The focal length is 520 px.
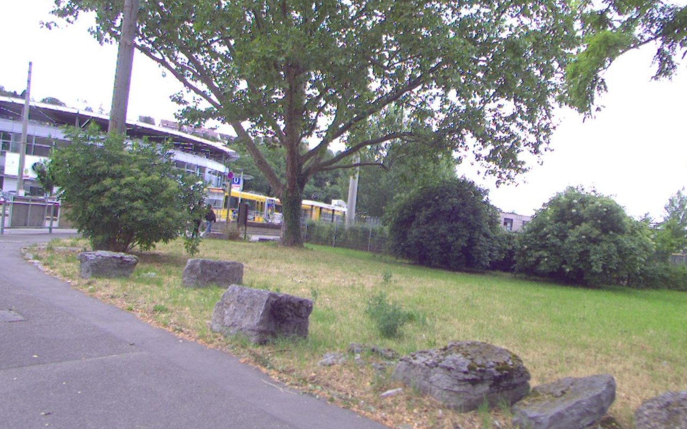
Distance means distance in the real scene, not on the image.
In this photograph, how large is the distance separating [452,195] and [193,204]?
13198 mm

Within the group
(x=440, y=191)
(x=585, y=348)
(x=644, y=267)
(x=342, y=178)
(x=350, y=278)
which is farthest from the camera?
(x=342, y=178)

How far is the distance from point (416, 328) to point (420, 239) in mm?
15273

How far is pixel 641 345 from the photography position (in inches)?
293

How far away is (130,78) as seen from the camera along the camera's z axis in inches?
559

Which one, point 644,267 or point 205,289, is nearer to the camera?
point 205,289

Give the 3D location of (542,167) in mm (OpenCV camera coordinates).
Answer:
(8225, -1884, 20972)

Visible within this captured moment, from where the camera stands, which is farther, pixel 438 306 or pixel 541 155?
pixel 541 155

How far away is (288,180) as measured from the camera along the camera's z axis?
21.1m

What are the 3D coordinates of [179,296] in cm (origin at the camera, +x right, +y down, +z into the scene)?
(-230, 113, 773)

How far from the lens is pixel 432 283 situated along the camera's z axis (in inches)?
557

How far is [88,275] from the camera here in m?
8.72

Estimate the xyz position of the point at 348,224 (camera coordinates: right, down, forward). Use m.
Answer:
(0.38, 0.62, 32.09)

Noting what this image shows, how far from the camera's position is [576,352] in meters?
6.66

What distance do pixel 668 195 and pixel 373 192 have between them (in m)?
37.5

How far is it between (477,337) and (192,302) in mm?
3969

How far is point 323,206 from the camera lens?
58.6 meters

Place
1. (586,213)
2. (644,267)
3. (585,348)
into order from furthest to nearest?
1. (586,213)
2. (644,267)
3. (585,348)

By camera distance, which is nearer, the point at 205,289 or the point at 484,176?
the point at 205,289

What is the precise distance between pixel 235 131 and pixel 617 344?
17908 mm

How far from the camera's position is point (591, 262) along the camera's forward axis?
63.6ft

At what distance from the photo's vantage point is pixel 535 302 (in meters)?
11.8

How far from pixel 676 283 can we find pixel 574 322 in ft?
64.8
